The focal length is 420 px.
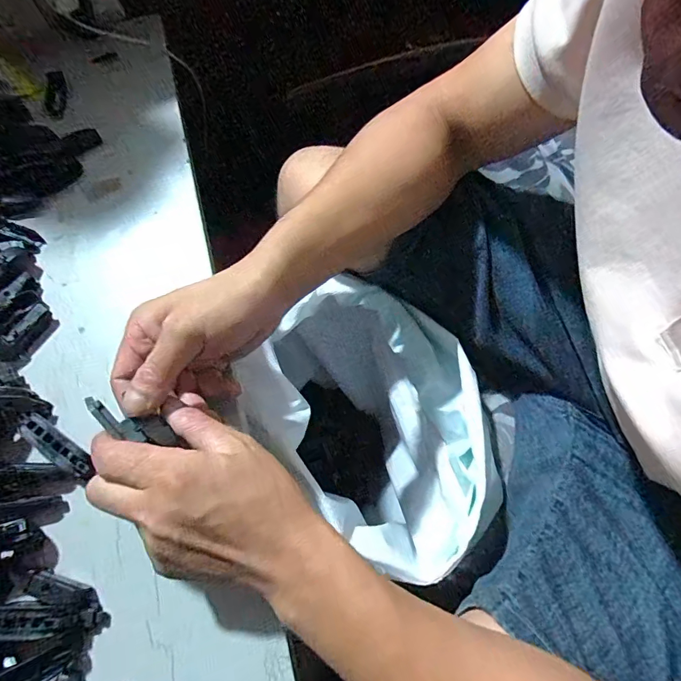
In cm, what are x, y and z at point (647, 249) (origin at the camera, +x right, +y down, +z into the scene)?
(18.9, -5.6, 26.2)

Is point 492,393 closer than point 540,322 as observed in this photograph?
No

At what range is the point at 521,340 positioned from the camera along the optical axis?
1.477 feet

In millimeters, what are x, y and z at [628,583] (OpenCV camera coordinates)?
(220, 185, 324)

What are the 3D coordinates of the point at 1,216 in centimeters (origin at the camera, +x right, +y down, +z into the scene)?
(-31.5, -11.5, 39.5)

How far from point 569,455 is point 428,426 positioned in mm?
162

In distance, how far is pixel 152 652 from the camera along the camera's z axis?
11.16 inches

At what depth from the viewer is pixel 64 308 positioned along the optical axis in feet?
1.233

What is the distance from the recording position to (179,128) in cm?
45.5

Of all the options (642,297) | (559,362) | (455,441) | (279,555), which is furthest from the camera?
(455,441)

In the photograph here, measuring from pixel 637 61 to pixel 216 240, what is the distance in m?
0.519

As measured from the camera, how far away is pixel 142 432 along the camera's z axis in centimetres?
26.9

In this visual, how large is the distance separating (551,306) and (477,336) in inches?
3.08

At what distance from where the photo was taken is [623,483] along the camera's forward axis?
1.274 ft

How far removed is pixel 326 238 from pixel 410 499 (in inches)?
13.64

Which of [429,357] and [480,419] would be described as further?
[429,357]

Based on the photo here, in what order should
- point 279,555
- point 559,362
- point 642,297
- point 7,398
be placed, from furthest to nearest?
point 559,362
point 7,398
point 642,297
point 279,555

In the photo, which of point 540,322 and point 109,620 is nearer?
point 109,620

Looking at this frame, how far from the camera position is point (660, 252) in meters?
0.256

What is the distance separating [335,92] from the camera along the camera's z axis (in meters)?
0.520

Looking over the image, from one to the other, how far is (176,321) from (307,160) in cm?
25.2

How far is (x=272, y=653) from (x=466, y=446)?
27.1cm

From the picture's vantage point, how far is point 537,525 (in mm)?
388
